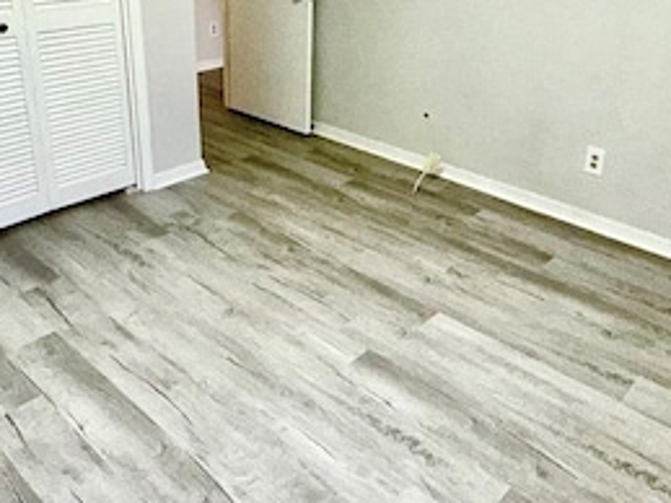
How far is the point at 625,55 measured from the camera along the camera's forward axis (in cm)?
253

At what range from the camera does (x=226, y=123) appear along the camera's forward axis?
163 inches

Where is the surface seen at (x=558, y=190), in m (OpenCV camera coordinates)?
(1.03, -0.30, 3.00)

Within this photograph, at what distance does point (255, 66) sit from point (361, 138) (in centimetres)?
87

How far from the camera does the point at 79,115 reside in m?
2.83

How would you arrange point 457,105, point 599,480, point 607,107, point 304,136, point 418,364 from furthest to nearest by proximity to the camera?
point 304,136 > point 457,105 > point 607,107 > point 418,364 > point 599,480

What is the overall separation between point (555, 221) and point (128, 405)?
6.42ft

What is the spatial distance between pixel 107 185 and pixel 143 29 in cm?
73

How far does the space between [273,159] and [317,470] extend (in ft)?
6.91

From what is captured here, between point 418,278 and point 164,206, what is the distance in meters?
1.24

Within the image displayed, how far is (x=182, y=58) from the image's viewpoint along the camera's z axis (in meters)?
3.04

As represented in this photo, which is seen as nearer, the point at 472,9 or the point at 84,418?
the point at 84,418

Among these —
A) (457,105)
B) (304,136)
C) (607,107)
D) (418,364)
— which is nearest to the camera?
(418,364)

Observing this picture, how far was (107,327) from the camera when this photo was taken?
7.52 ft

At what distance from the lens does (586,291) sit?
2.51m

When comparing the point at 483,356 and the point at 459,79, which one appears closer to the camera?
the point at 483,356

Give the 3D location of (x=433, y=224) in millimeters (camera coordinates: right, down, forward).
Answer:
(448, -150, 2973)

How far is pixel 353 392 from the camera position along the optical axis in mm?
2046

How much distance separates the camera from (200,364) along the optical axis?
2148 millimetres

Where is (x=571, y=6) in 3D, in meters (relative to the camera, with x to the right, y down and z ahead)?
(1.00, -1.04, 2.61)

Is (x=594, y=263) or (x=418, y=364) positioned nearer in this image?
(x=418, y=364)

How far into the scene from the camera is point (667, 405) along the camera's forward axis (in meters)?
2.00

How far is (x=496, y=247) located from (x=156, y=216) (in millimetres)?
1484
